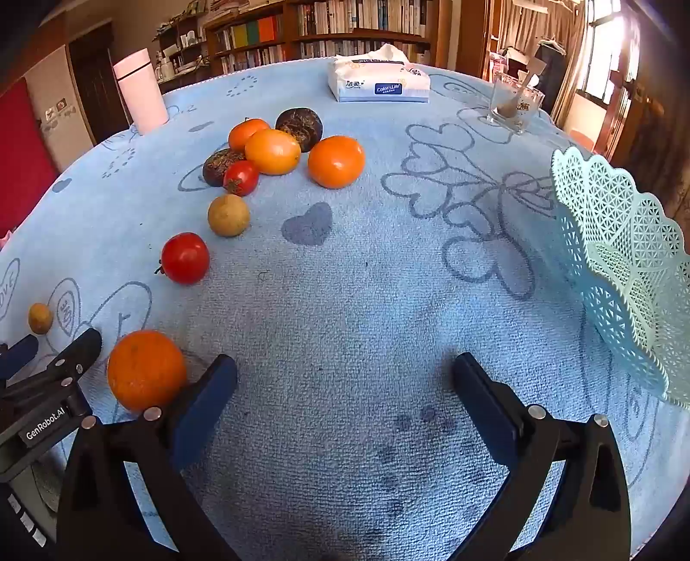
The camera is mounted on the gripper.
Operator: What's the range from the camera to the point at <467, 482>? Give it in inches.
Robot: 2.9
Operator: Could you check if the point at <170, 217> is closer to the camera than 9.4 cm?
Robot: No.
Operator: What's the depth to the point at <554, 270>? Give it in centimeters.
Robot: 13.0
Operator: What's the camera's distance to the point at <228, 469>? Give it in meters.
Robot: 0.080
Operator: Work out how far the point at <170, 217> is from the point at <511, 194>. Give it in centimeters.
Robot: 26.6
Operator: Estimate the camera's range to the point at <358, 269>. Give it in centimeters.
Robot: 13.6
